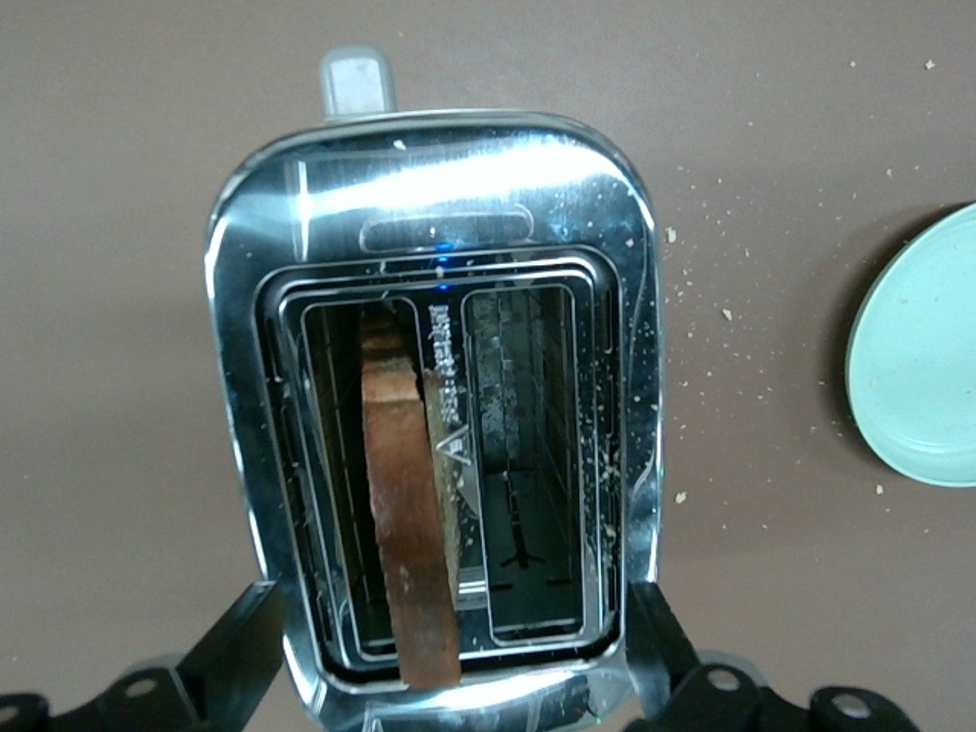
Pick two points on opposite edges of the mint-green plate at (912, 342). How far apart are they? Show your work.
Actual size ≈ 16.2 cm
Edges: (911, 244), (911, 476)
Size in the image = 476 - 244 = 232 px
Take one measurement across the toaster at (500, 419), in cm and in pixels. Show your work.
Actual size ≈ 14.9 cm
Edges: (231, 430), (661, 414)
Size in the image = sqrt((661 - 231)^2 + (430 - 414)^2) = 430 px
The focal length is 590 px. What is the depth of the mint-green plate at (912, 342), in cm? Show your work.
Distance = focal length * actual size / size in the image = 590 * 16.2 / 232 = 41.2 cm
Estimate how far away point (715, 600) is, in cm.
45.2
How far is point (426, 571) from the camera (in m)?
0.17
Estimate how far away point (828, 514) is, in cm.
43.8
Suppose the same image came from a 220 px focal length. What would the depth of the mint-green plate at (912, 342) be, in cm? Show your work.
Distance = focal length * actual size / size in the image = 220 * 16.2 / 232 = 15.4 cm
